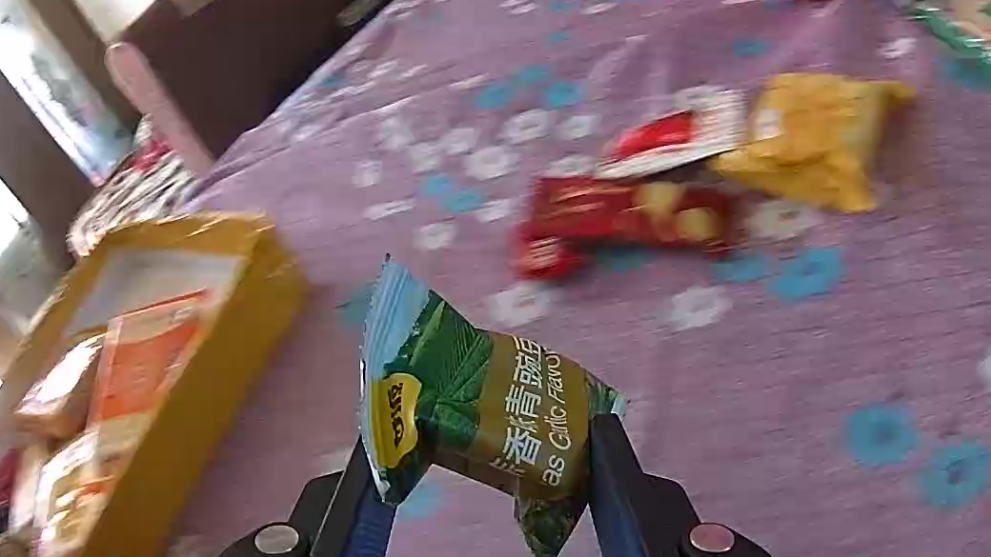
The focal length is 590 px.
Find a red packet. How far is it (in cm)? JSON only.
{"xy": [617, 216], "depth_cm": 21.6}
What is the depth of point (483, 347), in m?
0.12
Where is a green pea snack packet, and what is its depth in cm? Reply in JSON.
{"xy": [483, 402], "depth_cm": 10.6}
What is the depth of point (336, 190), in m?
0.35
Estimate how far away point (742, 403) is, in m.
0.16
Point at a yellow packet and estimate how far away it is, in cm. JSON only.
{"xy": [817, 136], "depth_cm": 18.1}
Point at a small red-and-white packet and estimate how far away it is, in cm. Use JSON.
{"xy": [664, 141], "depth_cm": 22.9}
